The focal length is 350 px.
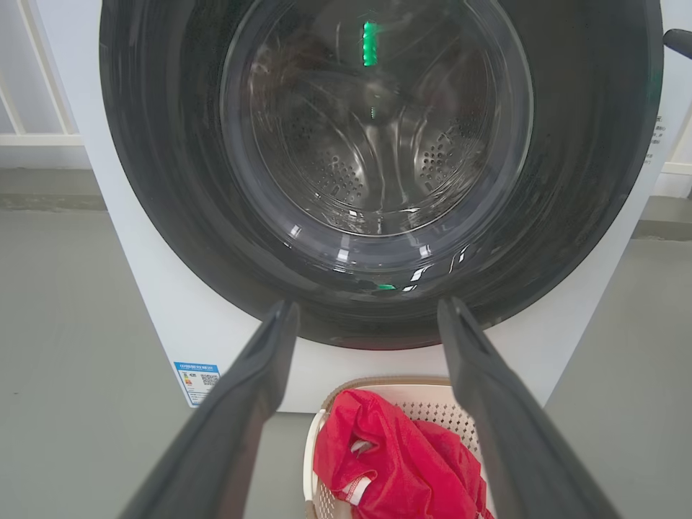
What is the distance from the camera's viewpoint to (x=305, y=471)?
0.389m

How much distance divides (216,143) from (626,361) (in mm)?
813

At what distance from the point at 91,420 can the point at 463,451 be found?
616 millimetres

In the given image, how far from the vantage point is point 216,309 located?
0.468 metres

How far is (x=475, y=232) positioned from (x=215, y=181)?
273 mm

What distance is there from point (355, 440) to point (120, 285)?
791 millimetres

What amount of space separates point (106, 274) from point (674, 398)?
1.325m

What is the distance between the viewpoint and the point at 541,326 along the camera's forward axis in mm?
435

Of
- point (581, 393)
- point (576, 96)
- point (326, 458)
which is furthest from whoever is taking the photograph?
point (581, 393)

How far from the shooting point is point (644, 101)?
0.816 ft

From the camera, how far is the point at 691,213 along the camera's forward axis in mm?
1086

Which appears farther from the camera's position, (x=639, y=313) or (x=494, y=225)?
(x=639, y=313)

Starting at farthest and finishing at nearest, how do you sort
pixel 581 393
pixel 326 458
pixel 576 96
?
pixel 581 393
pixel 326 458
pixel 576 96

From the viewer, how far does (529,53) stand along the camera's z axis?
258mm

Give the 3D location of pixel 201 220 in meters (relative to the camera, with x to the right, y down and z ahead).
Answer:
(-0.145, -0.039, 0.362)

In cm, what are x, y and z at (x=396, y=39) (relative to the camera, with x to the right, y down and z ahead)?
(4.3, -18.8, 29.1)

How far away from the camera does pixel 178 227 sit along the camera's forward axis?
362 mm

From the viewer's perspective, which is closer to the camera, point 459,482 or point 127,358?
point 459,482

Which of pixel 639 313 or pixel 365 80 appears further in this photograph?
pixel 639 313

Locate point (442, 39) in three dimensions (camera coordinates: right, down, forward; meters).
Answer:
(0.081, -0.186, 0.286)

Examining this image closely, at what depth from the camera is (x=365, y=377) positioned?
50.1cm

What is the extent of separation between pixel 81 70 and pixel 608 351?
925 millimetres

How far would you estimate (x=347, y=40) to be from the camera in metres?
0.298
